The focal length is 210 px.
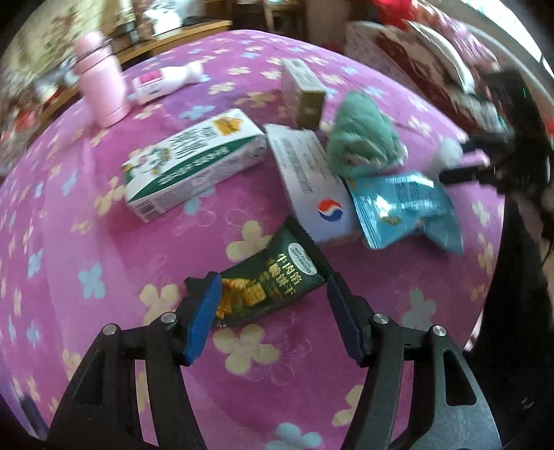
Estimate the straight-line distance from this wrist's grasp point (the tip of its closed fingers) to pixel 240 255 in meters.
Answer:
0.033

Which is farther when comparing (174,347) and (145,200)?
(145,200)

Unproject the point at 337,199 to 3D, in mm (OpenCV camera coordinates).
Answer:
(46, -19, 149)

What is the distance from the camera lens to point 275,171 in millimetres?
185

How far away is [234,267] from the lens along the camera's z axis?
133 millimetres

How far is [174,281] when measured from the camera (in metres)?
0.139

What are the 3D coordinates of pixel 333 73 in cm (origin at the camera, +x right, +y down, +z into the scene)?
(10.6, -27.1, 29.8)

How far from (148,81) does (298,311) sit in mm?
343

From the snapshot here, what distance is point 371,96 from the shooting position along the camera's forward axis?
0.266 m

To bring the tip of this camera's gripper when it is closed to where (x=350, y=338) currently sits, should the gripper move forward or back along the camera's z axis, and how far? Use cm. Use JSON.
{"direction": "back", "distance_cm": 5.7}

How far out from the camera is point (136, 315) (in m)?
0.125

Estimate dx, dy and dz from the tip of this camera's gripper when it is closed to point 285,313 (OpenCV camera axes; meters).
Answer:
(0.008, 0.023, 0.001)

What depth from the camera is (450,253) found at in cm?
15.0

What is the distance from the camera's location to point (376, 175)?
169 mm

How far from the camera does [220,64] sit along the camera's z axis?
316 mm

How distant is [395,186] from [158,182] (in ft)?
0.622

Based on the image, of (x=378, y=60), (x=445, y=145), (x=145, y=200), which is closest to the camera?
(x=145, y=200)

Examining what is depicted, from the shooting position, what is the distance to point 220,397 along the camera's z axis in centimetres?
10.3

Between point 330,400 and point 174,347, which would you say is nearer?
point 174,347

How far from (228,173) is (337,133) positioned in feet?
0.306

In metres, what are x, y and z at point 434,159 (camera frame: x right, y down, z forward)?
(0.167, -0.069, 0.169)

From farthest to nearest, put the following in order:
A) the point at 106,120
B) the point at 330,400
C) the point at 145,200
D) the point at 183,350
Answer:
the point at 106,120, the point at 145,200, the point at 330,400, the point at 183,350

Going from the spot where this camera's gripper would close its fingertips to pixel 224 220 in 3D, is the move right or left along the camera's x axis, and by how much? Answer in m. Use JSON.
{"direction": "left", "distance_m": 0.038}

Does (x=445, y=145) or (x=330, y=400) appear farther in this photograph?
(x=445, y=145)

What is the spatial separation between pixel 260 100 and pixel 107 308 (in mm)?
283

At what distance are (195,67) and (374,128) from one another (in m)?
0.289

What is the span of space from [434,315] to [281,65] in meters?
0.315
